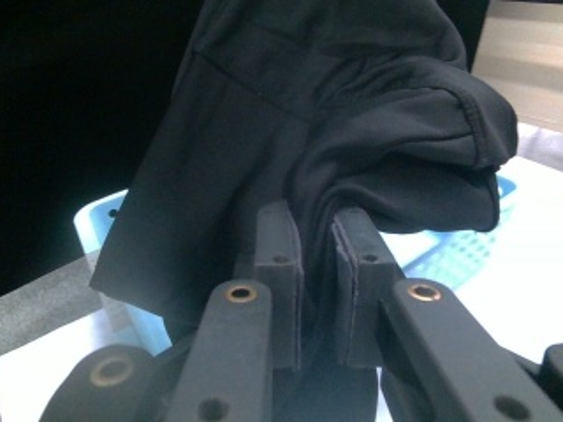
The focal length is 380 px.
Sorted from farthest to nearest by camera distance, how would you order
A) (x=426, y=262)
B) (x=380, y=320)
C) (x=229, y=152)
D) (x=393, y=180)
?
1. (x=426, y=262)
2. (x=229, y=152)
3. (x=393, y=180)
4. (x=380, y=320)

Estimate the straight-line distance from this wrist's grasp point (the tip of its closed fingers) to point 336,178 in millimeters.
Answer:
21

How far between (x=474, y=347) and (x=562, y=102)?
155.1 centimetres

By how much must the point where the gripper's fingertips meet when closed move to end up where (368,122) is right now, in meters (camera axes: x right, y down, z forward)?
(0.021, -0.035, 0.011)

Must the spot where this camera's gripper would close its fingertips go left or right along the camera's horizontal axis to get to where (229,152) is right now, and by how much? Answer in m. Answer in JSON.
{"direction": "left", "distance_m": 0.029}

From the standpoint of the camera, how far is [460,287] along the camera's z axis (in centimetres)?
31.6

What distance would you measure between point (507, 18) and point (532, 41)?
0.109 metres

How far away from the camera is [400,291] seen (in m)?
0.071

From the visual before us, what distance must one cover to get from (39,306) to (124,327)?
1.026 metres

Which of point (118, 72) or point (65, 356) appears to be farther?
point (118, 72)

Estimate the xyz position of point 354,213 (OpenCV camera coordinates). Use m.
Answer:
(0.020, 0.001, 0.106)

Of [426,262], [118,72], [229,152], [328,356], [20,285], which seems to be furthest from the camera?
[20,285]

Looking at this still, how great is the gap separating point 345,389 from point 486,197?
78 millimetres

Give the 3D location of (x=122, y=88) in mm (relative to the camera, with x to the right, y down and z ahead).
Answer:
(-374, -287, 887)

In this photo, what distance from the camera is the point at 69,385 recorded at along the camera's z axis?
52 millimetres

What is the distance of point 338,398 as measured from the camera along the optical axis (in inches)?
4.31

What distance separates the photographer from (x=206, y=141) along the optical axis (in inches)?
6.75

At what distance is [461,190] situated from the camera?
0.126 meters

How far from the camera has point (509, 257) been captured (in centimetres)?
33.6

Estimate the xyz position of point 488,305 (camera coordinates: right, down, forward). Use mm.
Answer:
(161, 73, 300)

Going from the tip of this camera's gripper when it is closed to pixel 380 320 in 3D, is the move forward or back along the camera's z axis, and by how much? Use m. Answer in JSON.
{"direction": "back", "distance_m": 0.037}

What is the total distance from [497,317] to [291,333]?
271 mm

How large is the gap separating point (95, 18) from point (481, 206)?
908mm

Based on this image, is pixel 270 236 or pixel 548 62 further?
pixel 548 62

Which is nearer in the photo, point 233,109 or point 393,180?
point 393,180

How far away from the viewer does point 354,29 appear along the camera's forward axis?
0.527 ft

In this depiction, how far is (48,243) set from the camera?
0.998 m
